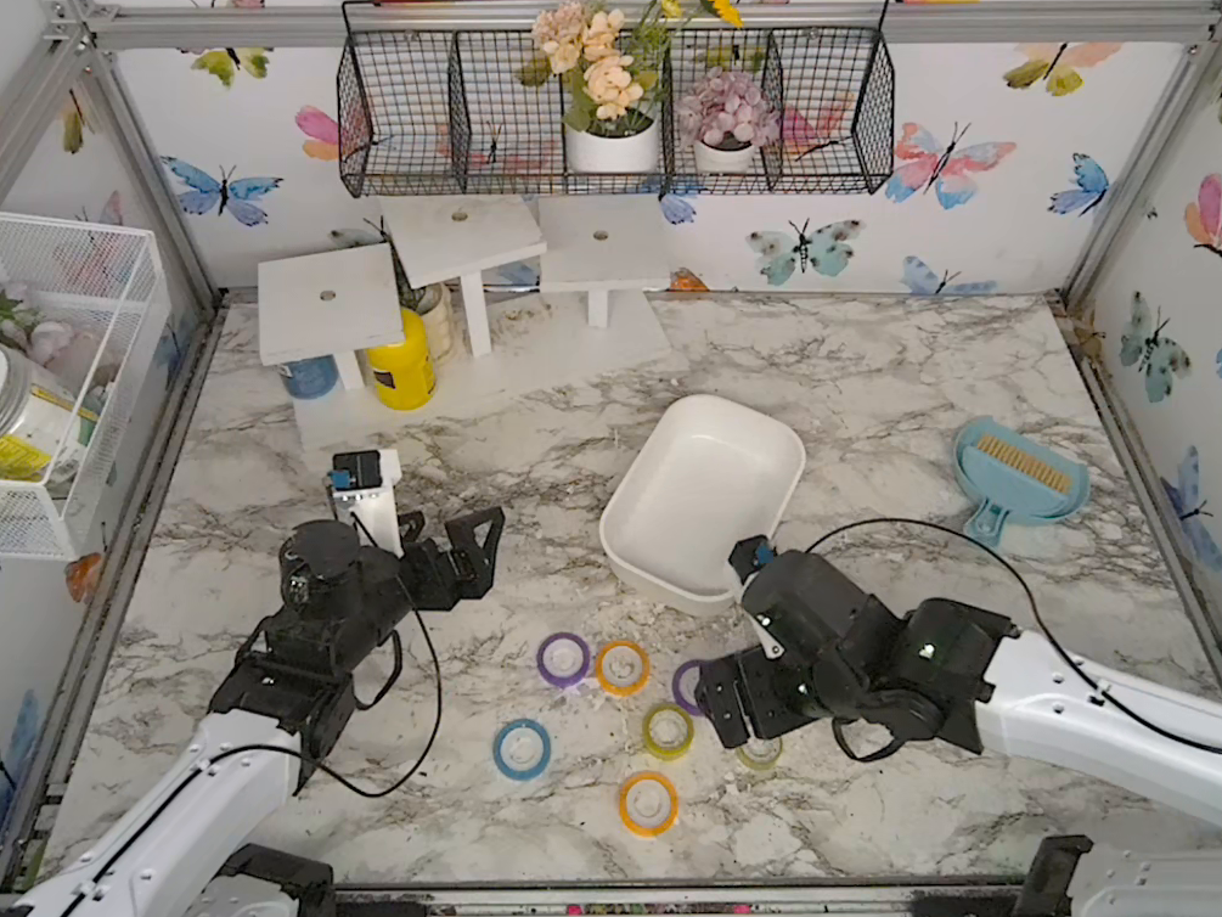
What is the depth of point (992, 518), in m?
0.985
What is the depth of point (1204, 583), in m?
1.021
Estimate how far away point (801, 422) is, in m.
1.106
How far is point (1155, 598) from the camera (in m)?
0.963
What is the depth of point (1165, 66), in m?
1.016
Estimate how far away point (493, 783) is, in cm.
84.3
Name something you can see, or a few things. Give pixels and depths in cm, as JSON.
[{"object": "yellow bottle", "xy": [401, 376], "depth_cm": 104.0}, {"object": "white pot purple flowers", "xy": [728, 114], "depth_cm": 88.9}, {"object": "blue cup", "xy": [315, 377], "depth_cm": 107.7}, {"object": "white pot peach flowers", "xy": [606, 65], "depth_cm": 82.0}, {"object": "blue tape roll", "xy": [500, 761], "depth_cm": 85.0}]
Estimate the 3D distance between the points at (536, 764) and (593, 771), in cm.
5.3
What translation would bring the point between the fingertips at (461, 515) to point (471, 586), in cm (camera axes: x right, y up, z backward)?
2.1, -4.7, 8.7
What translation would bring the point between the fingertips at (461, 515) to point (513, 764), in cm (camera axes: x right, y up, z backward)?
4.8, -23.3, -0.7
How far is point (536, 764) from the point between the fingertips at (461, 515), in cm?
24.2
